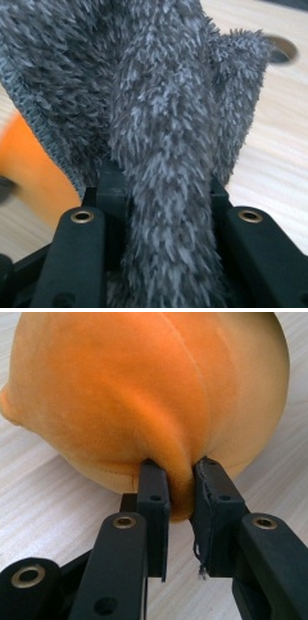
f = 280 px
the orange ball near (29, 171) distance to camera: 13.6 centimetres
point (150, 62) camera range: 8.2 centimetres
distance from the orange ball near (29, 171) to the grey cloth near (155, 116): 8.9 centimetres
